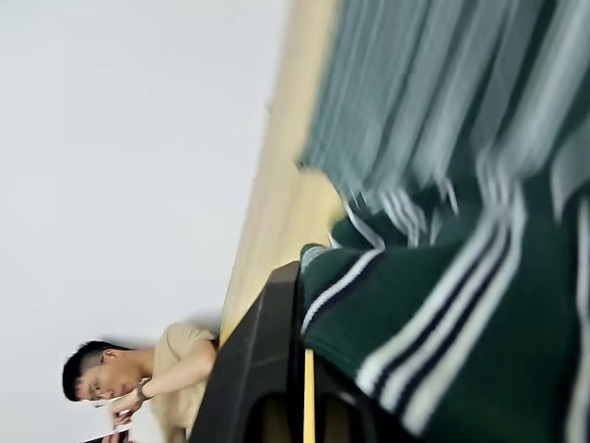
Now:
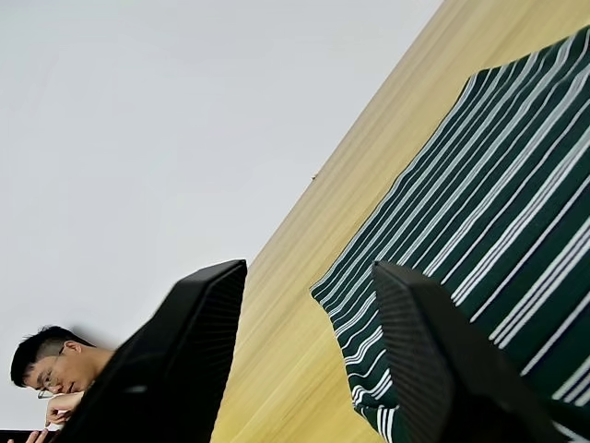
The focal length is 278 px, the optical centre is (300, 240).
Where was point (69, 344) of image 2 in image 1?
[108, 353]
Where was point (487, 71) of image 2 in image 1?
out of view
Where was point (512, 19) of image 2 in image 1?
out of view
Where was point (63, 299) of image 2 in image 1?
[88, 317]
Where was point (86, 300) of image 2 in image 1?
[110, 311]
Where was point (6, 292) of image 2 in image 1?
[33, 328]
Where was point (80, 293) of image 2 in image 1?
[102, 306]
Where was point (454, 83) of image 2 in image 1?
out of view
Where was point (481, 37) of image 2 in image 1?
out of view
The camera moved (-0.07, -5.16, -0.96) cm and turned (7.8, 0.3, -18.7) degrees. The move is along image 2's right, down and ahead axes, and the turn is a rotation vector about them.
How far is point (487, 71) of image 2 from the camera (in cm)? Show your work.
Same point in image 1: out of view, so can't triangulate
Depth by eye ≈ 32.0 cm
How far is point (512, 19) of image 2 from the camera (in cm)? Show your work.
Same point in image 1: out of view, so can't triangulate
Depth by eye ≈ 34.2 cm
